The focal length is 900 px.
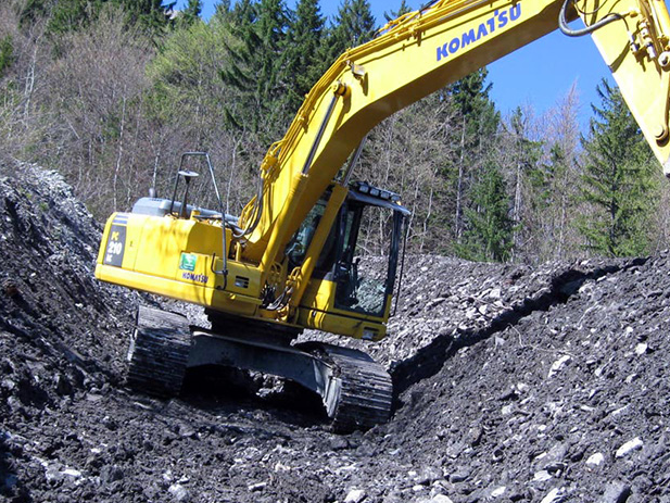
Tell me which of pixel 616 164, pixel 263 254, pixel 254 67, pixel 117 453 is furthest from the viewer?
pixel 254 67

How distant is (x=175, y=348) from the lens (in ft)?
28.5

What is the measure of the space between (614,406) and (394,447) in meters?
2.32

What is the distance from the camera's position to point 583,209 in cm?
3004

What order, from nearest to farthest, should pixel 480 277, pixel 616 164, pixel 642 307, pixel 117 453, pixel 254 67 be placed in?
pixel 117 453 → pixel 642 307 → pixel 480 277 → pixel 616 164 → pixel 254 67

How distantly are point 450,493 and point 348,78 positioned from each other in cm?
432

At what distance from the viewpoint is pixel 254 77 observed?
1399 inches

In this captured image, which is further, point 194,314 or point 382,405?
point 194,314

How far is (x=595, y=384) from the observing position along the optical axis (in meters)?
7.04

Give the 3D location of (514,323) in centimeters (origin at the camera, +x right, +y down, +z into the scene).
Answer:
(187, 75, 930)

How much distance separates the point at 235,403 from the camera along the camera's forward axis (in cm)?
952

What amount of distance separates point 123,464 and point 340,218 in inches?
157

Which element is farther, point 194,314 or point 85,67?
point 85,67

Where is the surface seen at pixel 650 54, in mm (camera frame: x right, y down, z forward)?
(2570, -1597, 7299)

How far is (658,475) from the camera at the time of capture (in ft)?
17.4

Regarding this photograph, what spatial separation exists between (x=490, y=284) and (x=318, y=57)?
23.2m

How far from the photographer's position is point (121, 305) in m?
14.3

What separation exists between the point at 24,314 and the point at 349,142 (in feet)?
11.8

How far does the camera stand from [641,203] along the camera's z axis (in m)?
25.6

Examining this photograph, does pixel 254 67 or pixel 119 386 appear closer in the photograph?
pixel 119 386

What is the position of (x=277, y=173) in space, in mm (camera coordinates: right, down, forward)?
(-595, -810, 9435)

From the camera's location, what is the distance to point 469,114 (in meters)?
34.9

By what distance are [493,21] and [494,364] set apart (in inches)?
125
